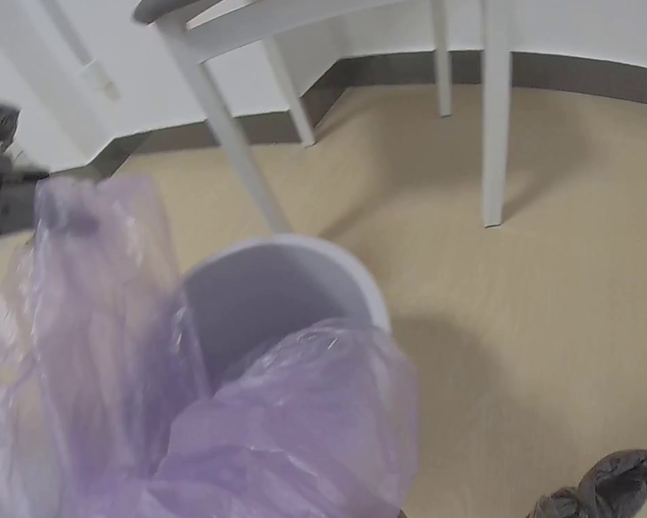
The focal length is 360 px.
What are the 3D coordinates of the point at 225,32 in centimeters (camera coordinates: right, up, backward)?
(-10.6, 24.2, -35.3)

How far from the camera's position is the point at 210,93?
0.412m

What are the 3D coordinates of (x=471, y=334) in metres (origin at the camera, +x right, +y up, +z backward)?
(0.196, -0.096, -0.440)

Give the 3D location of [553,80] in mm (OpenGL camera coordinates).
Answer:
(538, 454, -732)

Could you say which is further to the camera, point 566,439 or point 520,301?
point 520,301

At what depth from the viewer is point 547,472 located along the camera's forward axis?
30.0cm

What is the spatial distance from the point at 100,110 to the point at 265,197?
101.9cm

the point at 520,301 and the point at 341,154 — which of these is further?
the point at 341,154

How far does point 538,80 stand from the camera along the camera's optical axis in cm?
75.2

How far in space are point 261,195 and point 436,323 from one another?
1.006 ft

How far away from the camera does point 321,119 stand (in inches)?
36.93

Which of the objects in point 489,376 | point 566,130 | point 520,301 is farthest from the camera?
point 566,130

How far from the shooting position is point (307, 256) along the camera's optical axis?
0.298 metres

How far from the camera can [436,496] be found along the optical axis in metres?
0.327

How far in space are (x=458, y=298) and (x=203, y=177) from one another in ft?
2.453

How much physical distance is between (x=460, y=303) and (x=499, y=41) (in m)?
0.333

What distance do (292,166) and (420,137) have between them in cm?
29.4

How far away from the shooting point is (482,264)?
19.84 inches

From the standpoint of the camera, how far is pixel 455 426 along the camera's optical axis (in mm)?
371

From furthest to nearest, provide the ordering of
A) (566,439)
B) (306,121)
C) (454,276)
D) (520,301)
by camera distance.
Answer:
(306,121) > (454,276) > (520,301) > (566,439)

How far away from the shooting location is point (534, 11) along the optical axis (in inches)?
25.47

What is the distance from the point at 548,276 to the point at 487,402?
0.692 ft

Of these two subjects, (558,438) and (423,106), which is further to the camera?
(423,106)
